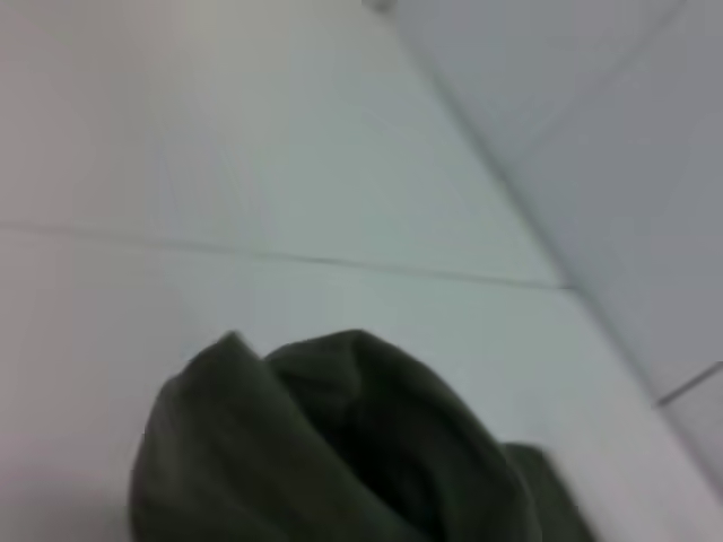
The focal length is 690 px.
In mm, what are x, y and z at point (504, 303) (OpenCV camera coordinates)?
(156, 29, 715)

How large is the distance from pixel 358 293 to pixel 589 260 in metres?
0.481

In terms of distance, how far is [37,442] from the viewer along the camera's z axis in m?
0.312

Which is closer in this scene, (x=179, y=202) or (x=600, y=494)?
(x=179, y=202)

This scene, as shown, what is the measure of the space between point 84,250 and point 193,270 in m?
0.071

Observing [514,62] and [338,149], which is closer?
[338,149]

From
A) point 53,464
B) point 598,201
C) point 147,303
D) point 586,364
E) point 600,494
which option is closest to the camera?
point 53,464

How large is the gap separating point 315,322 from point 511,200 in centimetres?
52.2

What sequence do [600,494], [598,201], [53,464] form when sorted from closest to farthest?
[53,464]
[600,494]
[598,201]

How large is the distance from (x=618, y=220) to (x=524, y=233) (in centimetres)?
12.4

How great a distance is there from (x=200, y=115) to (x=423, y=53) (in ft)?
2.056

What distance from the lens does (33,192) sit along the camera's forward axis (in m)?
0.408

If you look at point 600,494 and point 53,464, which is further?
point 600,494

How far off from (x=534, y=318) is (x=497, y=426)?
0.211m

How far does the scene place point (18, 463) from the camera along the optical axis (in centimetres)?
30.0

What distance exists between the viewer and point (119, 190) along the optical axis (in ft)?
1.492

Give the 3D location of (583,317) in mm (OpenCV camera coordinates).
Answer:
(274, 51, 827)

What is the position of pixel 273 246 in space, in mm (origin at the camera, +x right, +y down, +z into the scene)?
(-61, -22, 523)

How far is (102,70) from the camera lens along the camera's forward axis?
0.529 m

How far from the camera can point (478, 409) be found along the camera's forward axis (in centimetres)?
55.5

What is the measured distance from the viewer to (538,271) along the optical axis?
835 millimetres

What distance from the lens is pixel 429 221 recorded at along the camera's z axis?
0.729 m

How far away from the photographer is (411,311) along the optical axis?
23.16 inches
